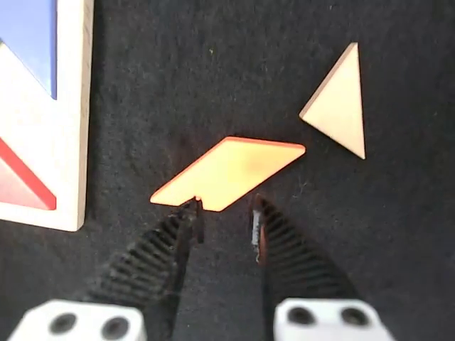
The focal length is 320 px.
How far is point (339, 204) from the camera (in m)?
0.161
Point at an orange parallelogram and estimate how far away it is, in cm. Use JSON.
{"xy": [229, 172], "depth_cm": 14.5}
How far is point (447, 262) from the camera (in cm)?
17.2
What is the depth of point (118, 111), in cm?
14.6
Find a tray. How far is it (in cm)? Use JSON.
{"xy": [73, 114], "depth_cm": 14.0}
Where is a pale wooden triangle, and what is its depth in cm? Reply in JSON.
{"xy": [340, 106], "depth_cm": 13.5}
